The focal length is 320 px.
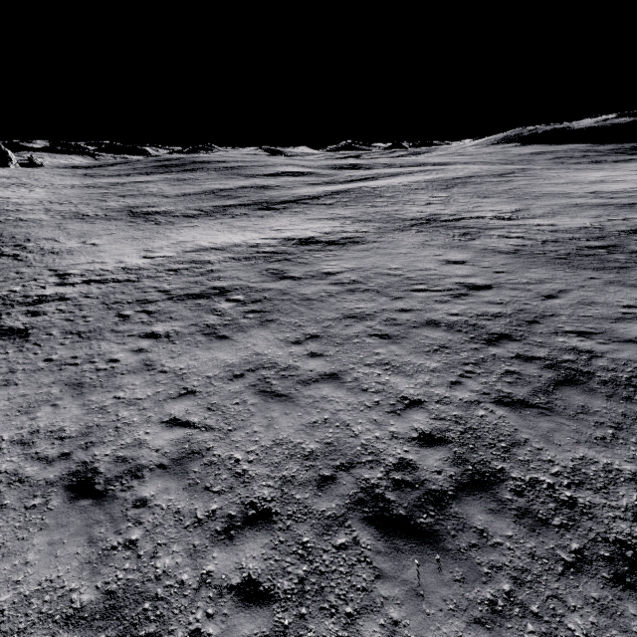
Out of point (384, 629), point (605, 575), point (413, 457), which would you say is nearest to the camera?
point (384, 629)

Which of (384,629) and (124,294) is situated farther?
(124,294)

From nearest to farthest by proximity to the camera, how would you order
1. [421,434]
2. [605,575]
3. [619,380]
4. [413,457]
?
1. [605,575]
2. [413,457]
3. [421,434]
4. [619,380]

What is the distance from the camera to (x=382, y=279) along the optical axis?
1452 centimetres

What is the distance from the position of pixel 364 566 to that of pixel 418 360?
5.34 m

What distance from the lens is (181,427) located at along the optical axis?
746 cm

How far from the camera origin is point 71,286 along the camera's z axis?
55.4 ft

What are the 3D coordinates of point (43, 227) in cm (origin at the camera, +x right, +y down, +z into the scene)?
(-2564, -848, 2967)

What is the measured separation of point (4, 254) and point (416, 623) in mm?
31665

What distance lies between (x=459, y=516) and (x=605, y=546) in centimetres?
203

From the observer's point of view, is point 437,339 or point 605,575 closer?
point 605,575

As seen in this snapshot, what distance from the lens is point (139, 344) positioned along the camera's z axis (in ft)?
36.0

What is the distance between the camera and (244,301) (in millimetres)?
13688

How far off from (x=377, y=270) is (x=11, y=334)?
15.5 meters

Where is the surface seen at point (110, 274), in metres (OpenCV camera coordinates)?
(-11.92, -2.54, 18.30)

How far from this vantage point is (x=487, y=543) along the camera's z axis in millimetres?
4941

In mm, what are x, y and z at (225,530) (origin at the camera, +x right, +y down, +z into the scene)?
(-1576, 3582, 5395)

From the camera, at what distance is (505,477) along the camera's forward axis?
5.81m

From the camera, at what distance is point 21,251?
23.6 m

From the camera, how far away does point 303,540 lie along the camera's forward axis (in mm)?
5184

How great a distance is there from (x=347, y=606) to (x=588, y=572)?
136 inches

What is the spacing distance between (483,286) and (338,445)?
9.44m
